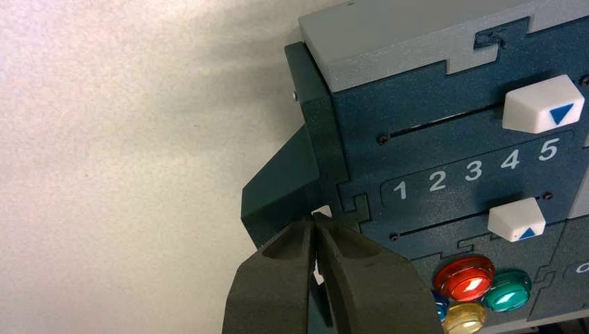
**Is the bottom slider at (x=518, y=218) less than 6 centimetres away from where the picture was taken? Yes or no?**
no

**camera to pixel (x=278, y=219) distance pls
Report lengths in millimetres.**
126 millimetres

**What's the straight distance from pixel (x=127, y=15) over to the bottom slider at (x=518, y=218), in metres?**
0.198 metres

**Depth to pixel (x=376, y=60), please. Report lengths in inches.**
3.4 inches

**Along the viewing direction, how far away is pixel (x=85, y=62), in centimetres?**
15.5 centimetres

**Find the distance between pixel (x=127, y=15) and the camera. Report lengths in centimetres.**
14.5 centimetres

